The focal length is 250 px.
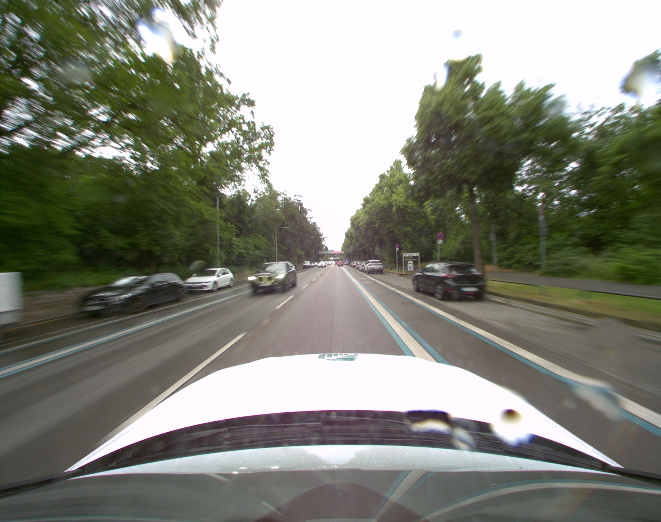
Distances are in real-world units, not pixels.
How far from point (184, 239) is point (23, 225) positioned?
35.7ft

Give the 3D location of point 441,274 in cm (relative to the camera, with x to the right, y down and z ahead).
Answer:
(407, 58, 947)

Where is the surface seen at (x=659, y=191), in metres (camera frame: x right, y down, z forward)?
(17.57, -3.65, 13.39)

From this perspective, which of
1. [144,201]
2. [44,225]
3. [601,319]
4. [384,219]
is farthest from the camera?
[384,219]

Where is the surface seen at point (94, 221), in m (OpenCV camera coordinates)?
(-14.46, -2.23, 14.86)

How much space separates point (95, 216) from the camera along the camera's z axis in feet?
49.6

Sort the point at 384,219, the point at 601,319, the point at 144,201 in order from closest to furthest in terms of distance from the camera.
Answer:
1. the point at 601,319
2. the point at 144,201
3. the point at 384,219

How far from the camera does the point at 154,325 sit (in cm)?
675

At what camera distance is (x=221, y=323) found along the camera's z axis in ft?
21.6

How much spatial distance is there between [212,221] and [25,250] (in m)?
12.3

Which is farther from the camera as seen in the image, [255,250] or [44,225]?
[255,250]

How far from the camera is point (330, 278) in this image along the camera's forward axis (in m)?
21.8

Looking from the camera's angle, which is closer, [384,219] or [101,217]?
[101,217]

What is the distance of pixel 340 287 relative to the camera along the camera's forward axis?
1400 cm

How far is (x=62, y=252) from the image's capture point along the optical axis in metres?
11.0

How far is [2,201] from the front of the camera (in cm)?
802

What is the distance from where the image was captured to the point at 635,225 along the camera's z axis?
46.7ft

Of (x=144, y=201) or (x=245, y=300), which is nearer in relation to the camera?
(x=245, y=300)

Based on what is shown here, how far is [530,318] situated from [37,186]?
17.1 meters

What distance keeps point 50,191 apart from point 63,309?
15.4ft

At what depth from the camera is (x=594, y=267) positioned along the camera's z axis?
37.4ft

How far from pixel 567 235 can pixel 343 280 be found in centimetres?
1607

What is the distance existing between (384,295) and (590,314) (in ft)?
20.3
